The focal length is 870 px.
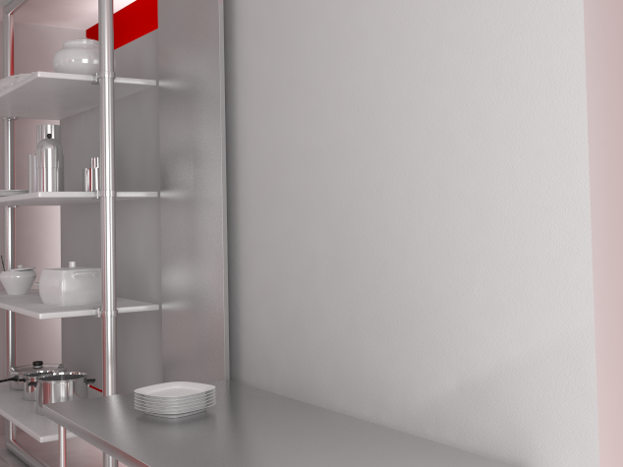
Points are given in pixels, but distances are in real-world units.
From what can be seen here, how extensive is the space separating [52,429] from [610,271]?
2.66m

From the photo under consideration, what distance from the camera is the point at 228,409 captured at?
9.38 ft

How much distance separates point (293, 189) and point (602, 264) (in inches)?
51.5

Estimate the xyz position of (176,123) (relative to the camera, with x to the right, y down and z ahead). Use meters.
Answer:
(-0.58, -0.47, 3.72)

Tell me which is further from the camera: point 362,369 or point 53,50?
point 53,50

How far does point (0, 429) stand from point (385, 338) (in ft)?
12.2

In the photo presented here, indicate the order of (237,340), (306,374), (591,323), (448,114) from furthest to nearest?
(237,340) → (306,374) → (448,114) → (591,323)

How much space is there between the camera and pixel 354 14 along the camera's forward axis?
273 centimetres

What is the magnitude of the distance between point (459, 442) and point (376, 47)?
3.86ft

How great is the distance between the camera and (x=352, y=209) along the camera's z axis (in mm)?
2767

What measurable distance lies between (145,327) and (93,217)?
908 mm

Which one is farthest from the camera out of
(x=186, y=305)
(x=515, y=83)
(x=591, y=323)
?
(x=186, y=305)

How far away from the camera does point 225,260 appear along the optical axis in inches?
133

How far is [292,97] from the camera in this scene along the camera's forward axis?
3054 millimetres

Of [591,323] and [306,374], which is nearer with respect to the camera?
[591,323]

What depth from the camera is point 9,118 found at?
5019 mm

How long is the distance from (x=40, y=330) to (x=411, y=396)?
373cm

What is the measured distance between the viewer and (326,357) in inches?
115

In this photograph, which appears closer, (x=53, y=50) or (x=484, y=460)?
(x=484, y=460)

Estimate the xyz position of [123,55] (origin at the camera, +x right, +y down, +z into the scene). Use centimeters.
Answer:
(-96, -91, 442)

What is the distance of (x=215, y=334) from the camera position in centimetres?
344

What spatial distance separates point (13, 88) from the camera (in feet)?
13.1

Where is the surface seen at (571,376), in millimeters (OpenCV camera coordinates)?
(606, 331, 2049)
